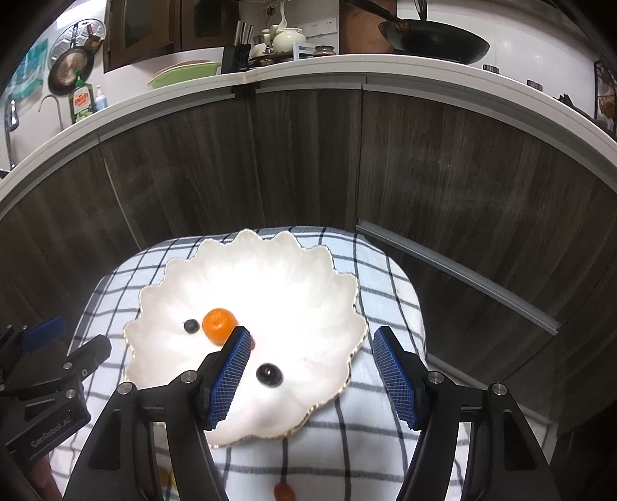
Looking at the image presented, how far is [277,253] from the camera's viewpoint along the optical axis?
33.7cm

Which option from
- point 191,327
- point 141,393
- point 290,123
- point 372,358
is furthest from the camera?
point 290,123

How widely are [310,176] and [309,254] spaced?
359 millimetres

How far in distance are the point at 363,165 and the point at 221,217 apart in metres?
0.476

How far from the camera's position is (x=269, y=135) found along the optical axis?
0.608 metres

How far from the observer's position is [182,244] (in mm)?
444

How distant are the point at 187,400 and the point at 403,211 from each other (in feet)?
1.653

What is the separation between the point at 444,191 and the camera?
385 millimetres

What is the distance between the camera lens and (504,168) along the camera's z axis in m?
0.276

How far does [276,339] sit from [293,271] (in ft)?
0.318

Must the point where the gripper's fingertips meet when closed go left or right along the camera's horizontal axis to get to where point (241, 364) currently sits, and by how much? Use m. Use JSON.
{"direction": "left", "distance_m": 0.034}

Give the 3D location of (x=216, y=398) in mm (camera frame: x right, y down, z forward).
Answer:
(-34, 47, 69)

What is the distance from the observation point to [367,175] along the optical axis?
0.488 m

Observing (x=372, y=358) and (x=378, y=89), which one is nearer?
(x=372, y=358)

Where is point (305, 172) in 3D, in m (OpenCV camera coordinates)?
(-0.018, -0.250, 0.607)

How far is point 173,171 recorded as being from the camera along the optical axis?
0.521 meters

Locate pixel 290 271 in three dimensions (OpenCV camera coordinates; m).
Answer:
(-0.030, 0.008, 0.331)

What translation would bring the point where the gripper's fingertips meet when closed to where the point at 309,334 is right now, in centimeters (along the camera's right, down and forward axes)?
(-0.4, 4.9, 15.7)

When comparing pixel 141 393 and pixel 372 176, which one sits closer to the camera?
pixel 141 393

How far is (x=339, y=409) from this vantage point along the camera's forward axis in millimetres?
218

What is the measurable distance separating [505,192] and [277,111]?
572 millimetres

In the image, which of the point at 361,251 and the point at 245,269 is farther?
the point at 361,251

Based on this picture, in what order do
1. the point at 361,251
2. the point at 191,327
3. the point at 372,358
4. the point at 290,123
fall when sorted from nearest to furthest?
the point at 372,358, the point at 191,327, the point at 361,251, the point at 290,123

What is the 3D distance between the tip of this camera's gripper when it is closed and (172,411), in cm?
8.7

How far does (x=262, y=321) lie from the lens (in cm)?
30.6

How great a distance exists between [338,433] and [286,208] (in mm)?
666

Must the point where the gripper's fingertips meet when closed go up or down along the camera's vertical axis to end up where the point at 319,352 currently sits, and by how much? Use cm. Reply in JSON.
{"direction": "down", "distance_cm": 6.3}
